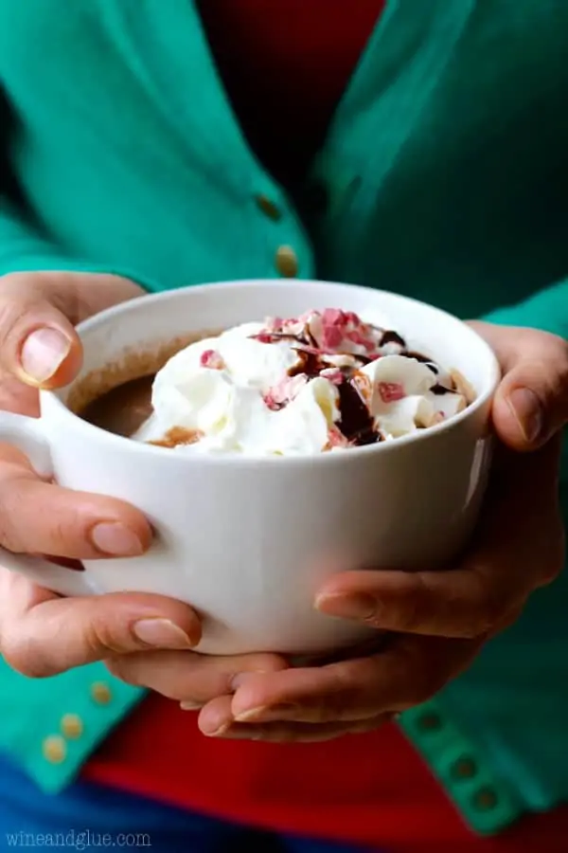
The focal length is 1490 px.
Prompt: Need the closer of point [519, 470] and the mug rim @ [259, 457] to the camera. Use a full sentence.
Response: Out of point [519, 470] and the mug rim @ [259, 457], closest to the camera is the mug rim @ [259, 457].

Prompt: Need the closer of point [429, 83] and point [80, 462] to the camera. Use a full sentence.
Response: Out of point [429, 83] and point [80, 462], closest to the camera is point [80, 462].

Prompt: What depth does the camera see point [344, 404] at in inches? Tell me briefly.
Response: The picture puts point [344, 404] at a depth of 15.7 inches.

